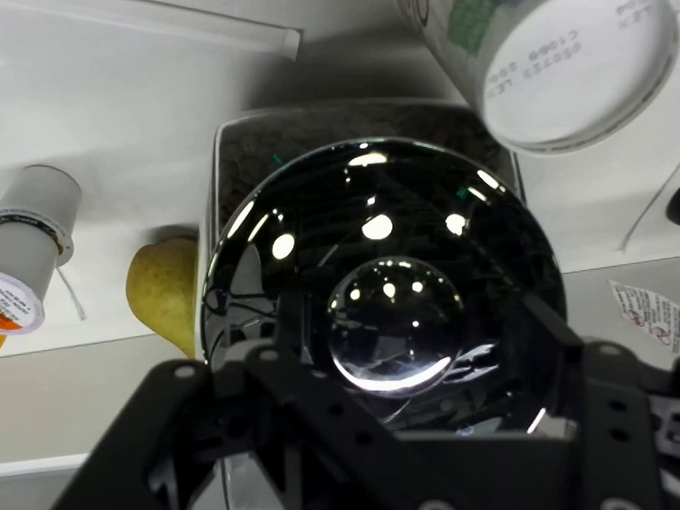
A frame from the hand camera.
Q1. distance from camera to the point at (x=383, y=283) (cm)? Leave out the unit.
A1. 17.9

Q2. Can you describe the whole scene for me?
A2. A wrist or gripper camera looks down at a shiny, dark, mirror-like round object with a raised dome in its middle, sitting over a clear container on a pale surface. A yellow-green pear and a white cylindrical item are on the left, and a container with printed codes on its pale round end is at the upper right. Black gripper parts fill the bottom of the view.

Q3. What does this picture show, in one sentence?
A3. It shows a black gripper above a glossy, reflective round object, with a pear and some cylindrical containers lying around it on a light surface.

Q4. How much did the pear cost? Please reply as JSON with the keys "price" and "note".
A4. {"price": null, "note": "The photo doesn't show what the pear cost, so I can't tell."}

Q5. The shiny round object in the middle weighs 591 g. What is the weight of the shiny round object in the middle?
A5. It weighs 591 g.

